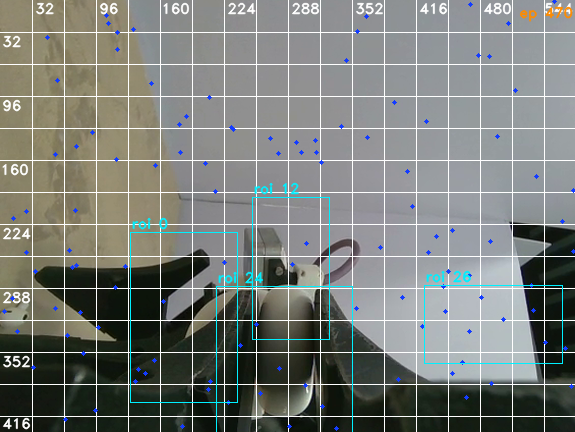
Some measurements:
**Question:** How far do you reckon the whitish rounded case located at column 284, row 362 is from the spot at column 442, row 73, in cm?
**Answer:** 64.1 centimeters

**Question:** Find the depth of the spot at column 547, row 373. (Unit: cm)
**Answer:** 233.9 centimeters

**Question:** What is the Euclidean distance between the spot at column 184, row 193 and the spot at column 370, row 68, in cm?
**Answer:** 55.8 centimeters

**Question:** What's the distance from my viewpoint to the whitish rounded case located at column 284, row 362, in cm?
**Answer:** 12.4 centimeters

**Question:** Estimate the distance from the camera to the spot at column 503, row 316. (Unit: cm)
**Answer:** 99.2 centimeters

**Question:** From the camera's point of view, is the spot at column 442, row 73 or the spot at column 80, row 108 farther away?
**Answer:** The spot at column 442, row 73

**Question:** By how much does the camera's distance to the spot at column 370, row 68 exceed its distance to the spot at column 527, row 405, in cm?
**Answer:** 60.5 centimeters

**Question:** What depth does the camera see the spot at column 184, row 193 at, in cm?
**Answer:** 99.4 centimeters

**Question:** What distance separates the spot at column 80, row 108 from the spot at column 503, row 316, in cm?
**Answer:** 103.6 centimeters

